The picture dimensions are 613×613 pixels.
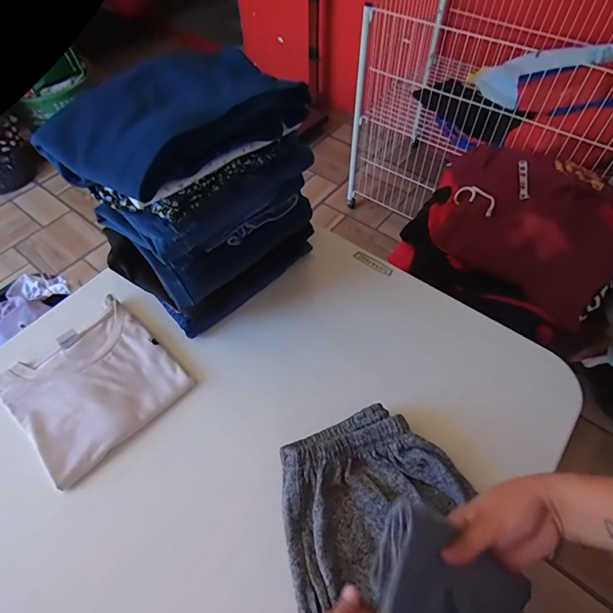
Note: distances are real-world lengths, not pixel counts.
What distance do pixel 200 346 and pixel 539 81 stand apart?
4.180 ft

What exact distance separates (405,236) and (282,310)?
52.0 cm

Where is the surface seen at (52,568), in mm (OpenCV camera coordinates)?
(-371, 382, 586)

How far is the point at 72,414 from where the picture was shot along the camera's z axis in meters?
0.546

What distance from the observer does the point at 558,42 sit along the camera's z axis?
140.9 cm

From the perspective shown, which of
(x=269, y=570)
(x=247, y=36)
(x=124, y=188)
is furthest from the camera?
(x=247, y=36)

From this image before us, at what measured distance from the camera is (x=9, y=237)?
1800 mm

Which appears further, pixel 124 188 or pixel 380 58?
pixel 380 58

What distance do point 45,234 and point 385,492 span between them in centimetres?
190.4

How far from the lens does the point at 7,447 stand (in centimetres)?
64.9

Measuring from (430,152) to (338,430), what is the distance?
3.934ft

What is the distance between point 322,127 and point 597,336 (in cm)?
169.5

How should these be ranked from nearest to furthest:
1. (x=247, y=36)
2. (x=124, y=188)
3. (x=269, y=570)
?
(x=124, y=188) → (x=269, y=570) → (x=247, y=36)

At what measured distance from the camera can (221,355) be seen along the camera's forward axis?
2.607 feet

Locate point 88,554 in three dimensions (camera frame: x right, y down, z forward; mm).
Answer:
(-337, 383, 619)

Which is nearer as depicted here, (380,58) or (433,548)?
(433,548)

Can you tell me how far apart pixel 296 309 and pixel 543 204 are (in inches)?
26.44

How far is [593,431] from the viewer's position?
1.245 m

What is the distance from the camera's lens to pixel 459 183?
111.0 centimetres

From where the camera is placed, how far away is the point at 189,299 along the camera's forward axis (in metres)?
0.541

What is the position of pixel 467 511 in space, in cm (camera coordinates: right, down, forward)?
(15.5, 19.7, 38.6)

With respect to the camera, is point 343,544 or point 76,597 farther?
point 76,597

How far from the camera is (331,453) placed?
1.622ft
